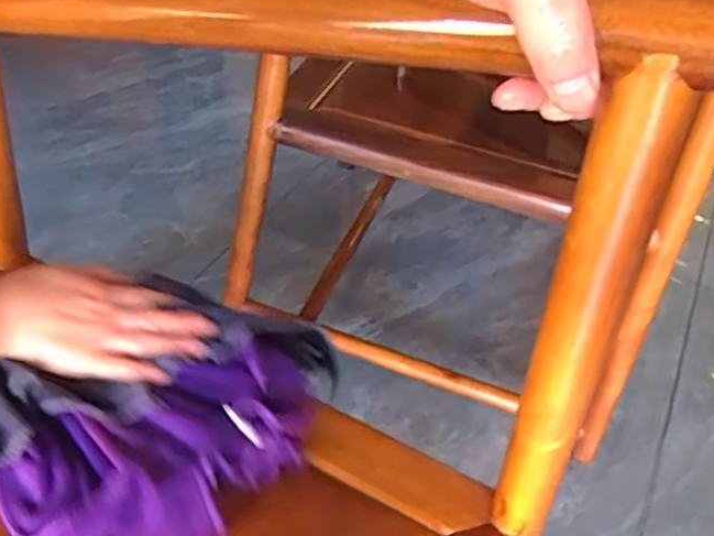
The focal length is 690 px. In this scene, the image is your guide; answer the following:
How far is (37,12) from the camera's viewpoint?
1.240ft

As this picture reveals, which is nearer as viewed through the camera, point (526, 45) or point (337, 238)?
point (526, 45)

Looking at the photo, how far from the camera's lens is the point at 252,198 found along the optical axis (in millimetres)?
901

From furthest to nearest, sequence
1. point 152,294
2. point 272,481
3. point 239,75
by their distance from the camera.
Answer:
point 239,75 → point 152,294 → point 272,481

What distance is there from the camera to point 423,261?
1384 millimetres

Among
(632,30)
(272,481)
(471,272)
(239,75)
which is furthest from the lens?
(239,75)

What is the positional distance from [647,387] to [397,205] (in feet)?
2.075

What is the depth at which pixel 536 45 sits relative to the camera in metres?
0.257

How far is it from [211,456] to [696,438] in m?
0.901

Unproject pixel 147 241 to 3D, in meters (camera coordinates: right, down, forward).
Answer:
(-0.397, -0.050, 1.283)

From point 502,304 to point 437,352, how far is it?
224mm

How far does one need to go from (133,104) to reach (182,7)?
1.499 m

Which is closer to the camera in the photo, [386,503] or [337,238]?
[386,503]

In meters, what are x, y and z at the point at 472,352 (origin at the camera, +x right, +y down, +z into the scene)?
(0.198, 0.147, 1.202)

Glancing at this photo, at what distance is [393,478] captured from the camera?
0.469 m

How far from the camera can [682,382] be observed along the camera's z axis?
1.179 meters

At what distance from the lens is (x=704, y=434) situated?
108.8 centimetres

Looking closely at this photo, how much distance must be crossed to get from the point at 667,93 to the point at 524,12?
60 millimetres

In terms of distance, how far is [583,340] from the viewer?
0.343 metres

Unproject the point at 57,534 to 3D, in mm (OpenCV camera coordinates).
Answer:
(-179, 159, 393)

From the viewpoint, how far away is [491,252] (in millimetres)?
1416

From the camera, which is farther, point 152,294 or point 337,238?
point 337,238
